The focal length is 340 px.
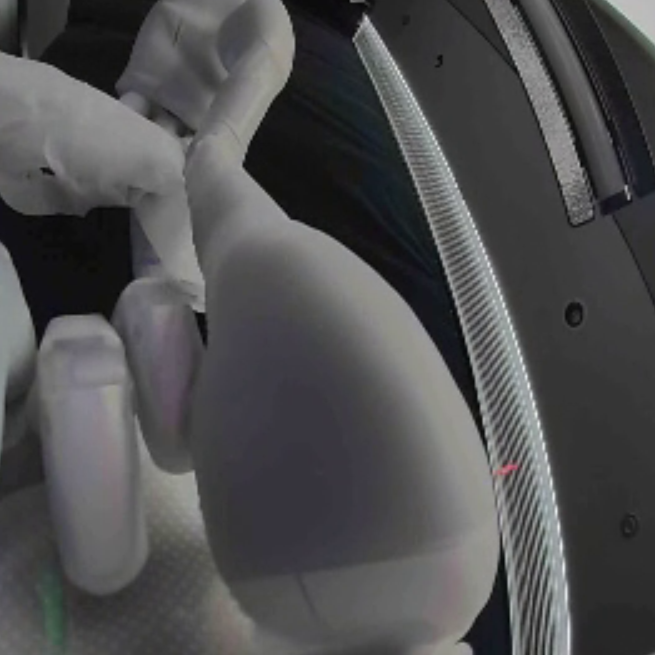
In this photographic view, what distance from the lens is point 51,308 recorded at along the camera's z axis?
0.52 m

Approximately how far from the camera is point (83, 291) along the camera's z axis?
577 millimetres

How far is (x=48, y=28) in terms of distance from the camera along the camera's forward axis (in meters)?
0.35

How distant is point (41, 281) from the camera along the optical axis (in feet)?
1.70
